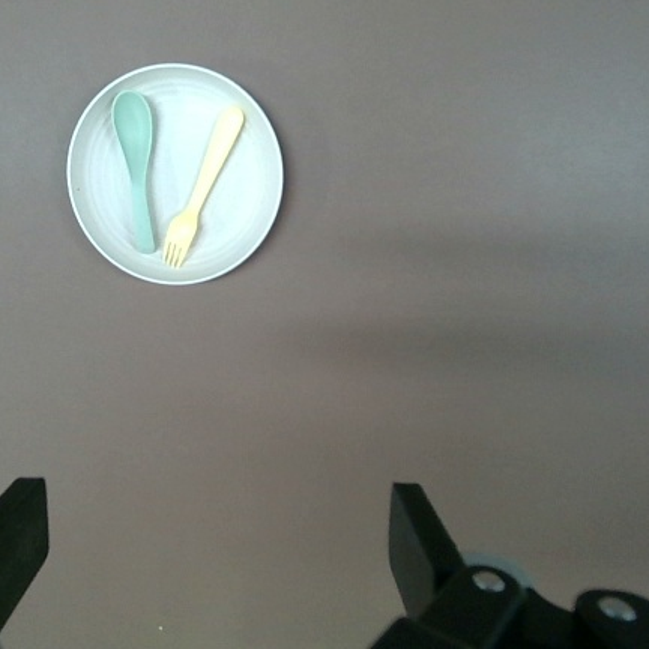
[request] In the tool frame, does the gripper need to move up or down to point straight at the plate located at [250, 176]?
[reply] up
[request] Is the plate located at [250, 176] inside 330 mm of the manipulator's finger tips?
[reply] no
